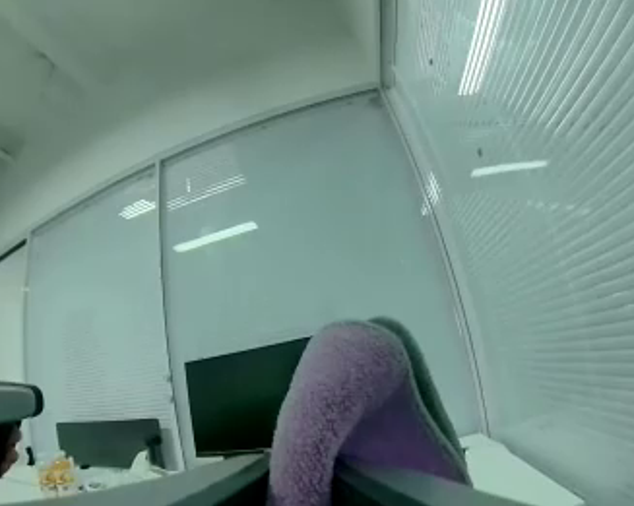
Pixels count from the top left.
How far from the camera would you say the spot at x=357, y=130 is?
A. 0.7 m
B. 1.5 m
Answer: B
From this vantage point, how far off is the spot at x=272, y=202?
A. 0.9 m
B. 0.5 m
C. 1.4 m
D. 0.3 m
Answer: C
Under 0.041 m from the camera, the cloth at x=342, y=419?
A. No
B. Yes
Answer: A
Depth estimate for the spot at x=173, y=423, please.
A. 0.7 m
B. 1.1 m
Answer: B
